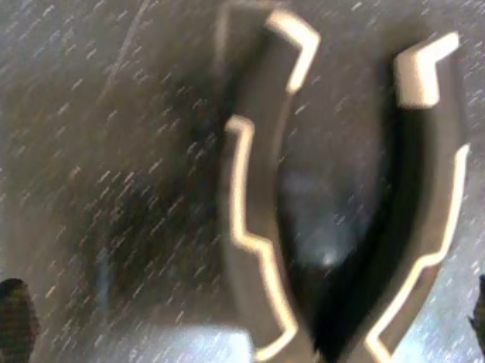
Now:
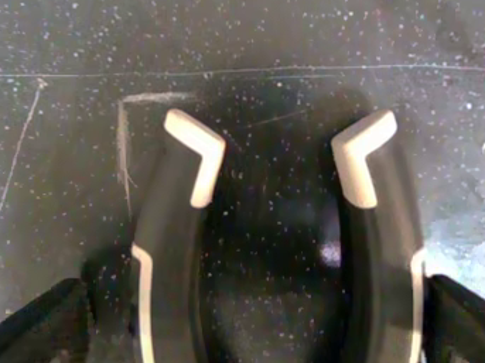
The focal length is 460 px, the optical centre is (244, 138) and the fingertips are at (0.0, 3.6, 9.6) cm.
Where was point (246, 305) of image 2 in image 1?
[309, 189]
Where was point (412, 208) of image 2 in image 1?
[460, 113]
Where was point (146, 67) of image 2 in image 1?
out of view
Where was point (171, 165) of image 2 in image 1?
[277, 52]
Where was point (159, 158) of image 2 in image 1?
[261, 48]
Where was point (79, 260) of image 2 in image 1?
[173, 135]
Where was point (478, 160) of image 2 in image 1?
out of view
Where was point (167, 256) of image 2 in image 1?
[264, 129]
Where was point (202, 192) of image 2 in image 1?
[298, 78]
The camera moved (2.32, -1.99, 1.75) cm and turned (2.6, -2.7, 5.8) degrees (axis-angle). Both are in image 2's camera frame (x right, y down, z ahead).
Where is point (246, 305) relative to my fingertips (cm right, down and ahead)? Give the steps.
Same point in image 1: (309, 189)
Lens distortion: small
With the camera's turn undone = (309, 189) rotated by (-2.6, 2.7, -5.8) degrees = (338, 203)
Parallax in y = 203 - 305 = -102 px
Pixels from centre = 203 - 138 = 65 px
Depth = (focal length * move down - pixels from centre * move ahead) / parallax = (460 * (-1.99) - 65 * 1.75) / (-102) = (-915.4 - 113.75) / (-102) = -1029.15 / (-102) = 10.1 cm
Right of the camera = (x - centre x) * depth / focal length = (246 - 244) * 10.1 / 460 = 0.0 cm
Down from the camera = (y - centre y) * depth / focal length = (305 - 138) * 10.1 / 460 = 3.7 cm
Offset = (right, down, depth) - fingertips = (0.0, 3.7, 10.1) - (0.0, 3.6, 9.6) = (0.0, 0.1, 0.5) cm
Would closing now pinch that exact spot? yes
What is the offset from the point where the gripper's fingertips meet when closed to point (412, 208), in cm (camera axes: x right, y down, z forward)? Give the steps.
Same point in image 1: (460, 113)
Lens distortion: small
With the camera's turn undone = (460, 113) rotated by (-2.6, 2.7, -5.8) degrees = (484, 110)
Parallax in y = 110 - 208 = -98 px
Pixels from centre = 110 - 138 = -28 px
Depth = (focal length * move down - pixels from centre * move ahead) / parallax = (460 * (-1.99) - (-28) * 1.75) / (-98) = (-915.4 - (-49)) / (-98) = -866.4 / (-98) = 8.8 cm
Right of the camera = (x - centre x) * depth / focal length = (412 - 244) * 8.8 / 460 = 3.2 cm
Down from the camera = (y - centre y) * depth / focal length = (208 - 138) * 8.8 / 460 = 1.3 cm
Offset = (right, down, depth) - fingertips = (3.2, 1.3, 8.8) - (0.0, 3.6, 9.6) = (3.2, -2.3, -0.8) cm
Would closing now pinch that exact spot? no
